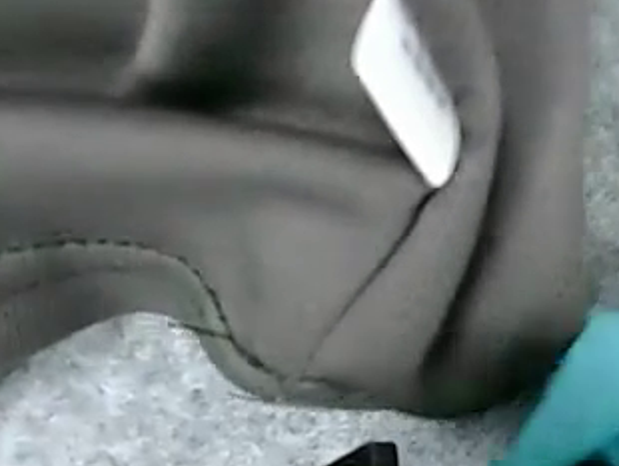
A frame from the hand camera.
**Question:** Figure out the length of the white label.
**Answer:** Looks like 0.7 inches.

